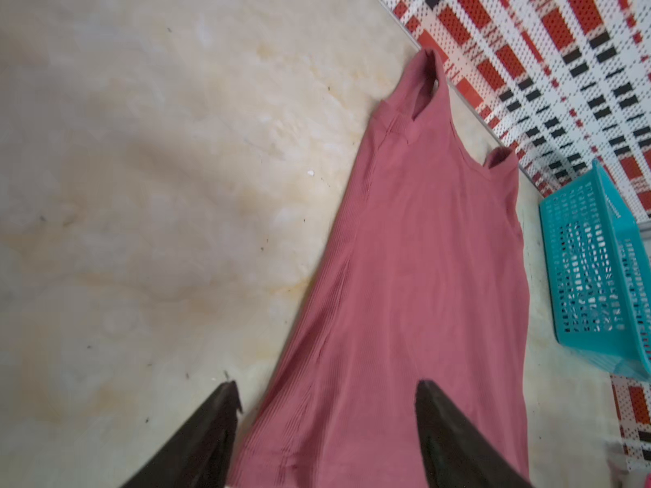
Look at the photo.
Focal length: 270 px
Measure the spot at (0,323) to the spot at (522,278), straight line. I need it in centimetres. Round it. about 56 centimetres
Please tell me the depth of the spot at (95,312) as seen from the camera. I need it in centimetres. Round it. about 14 centimetres
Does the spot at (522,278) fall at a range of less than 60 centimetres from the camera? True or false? true
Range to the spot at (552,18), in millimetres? about 413 millimetres
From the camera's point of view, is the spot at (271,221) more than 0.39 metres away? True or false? false
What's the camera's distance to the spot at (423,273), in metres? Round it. about 0.30 metres
